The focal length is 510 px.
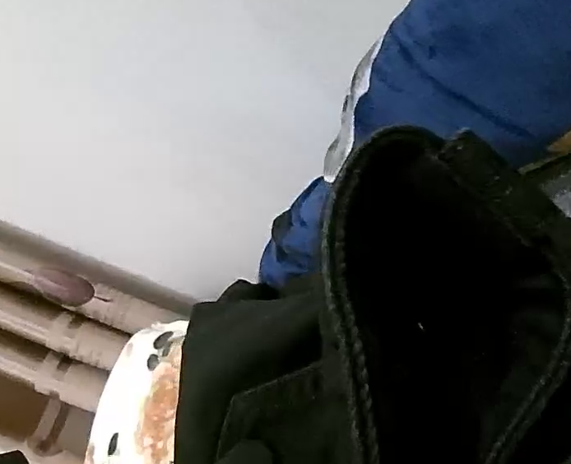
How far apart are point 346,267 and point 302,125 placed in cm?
52.1

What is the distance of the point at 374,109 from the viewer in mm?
392

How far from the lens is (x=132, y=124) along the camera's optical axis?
0.678 m

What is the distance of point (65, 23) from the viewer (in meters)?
0.525

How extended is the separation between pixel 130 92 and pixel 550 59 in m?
0.507

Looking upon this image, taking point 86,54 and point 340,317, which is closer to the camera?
point 340,317

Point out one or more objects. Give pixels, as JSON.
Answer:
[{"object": "pants", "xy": [434, 348]}]

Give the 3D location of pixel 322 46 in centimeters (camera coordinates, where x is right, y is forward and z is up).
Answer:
(2.6, 48.3, 18.4)

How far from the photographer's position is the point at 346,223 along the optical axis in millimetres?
96

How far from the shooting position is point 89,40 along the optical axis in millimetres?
548

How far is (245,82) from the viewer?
0.561 metres

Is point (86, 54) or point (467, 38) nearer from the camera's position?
point (467, 38)

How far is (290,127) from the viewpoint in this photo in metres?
0.605

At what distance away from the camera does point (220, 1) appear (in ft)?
1.528

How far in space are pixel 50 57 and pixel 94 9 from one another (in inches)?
4.54

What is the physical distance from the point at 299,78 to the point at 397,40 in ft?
0.608

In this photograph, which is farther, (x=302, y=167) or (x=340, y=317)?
(x=302, y=167)

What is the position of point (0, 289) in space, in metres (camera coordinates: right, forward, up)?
(-0.569, 0.893, -0.065)
